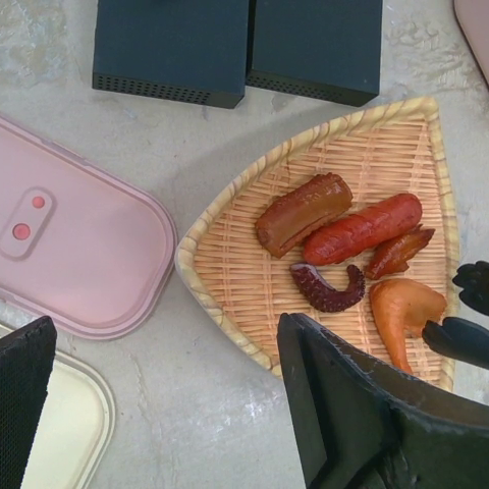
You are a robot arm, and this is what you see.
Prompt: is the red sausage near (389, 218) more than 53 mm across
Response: no

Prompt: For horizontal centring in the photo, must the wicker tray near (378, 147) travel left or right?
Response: left

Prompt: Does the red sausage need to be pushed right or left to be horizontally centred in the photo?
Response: left

